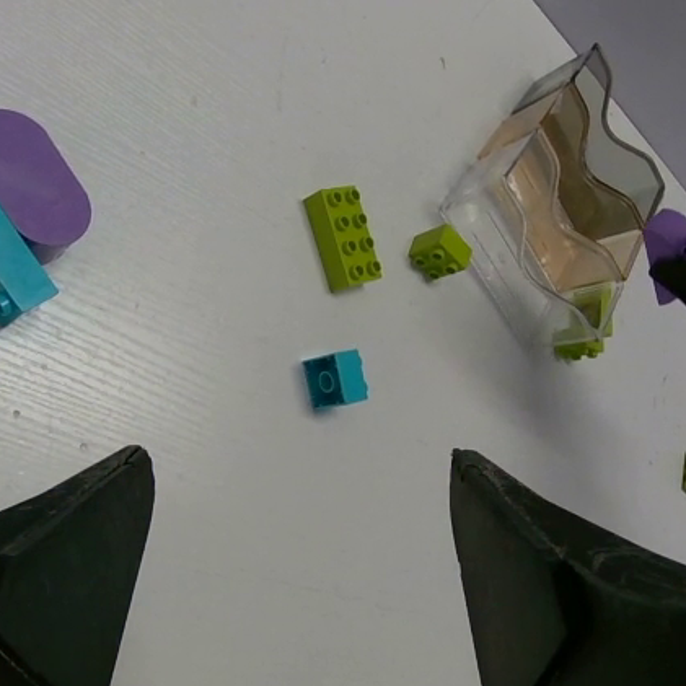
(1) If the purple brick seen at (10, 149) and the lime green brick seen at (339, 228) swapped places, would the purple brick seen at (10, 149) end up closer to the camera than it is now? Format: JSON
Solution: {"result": "no"}
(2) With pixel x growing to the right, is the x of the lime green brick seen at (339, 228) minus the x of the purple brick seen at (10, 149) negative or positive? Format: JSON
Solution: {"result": "positive"}
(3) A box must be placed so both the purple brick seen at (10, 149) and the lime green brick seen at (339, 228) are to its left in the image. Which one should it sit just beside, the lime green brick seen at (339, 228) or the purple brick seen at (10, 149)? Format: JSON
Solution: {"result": "the lime green brick"}
